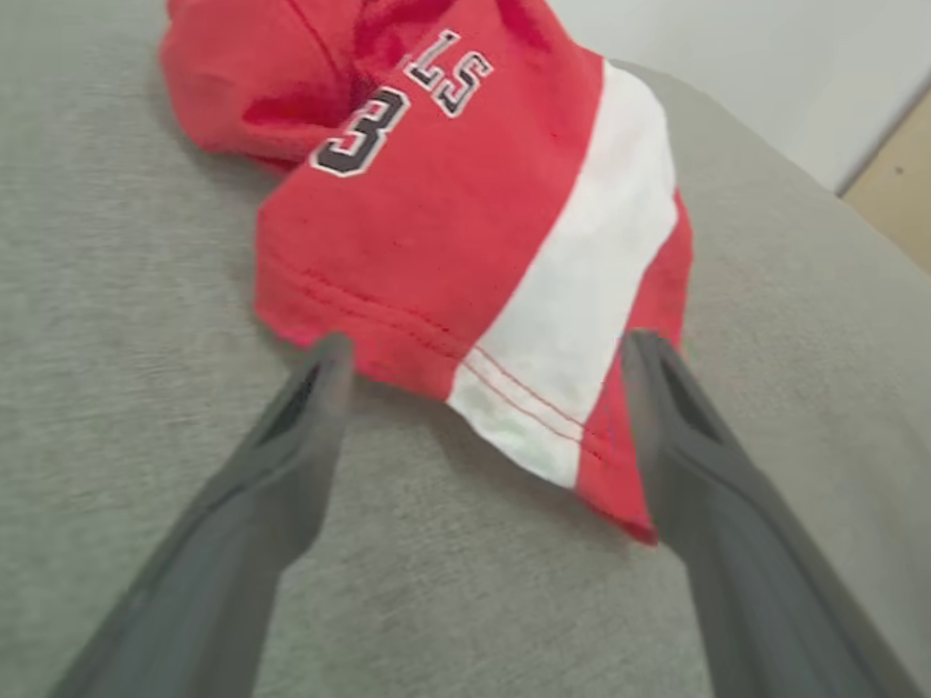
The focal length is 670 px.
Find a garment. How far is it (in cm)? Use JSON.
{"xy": [472, 233], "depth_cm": 17.3}
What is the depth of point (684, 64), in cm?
84.3
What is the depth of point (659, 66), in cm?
82.7
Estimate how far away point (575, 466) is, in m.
0.171
